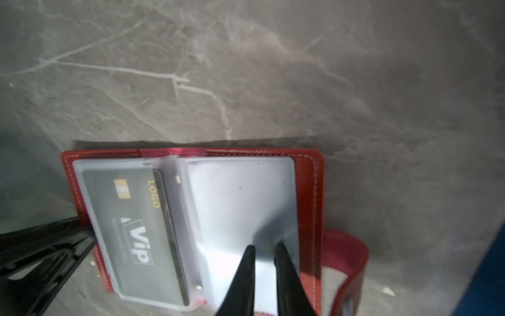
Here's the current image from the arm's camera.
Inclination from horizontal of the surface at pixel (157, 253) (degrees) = 2 degrees
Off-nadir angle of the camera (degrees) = 23 degrees
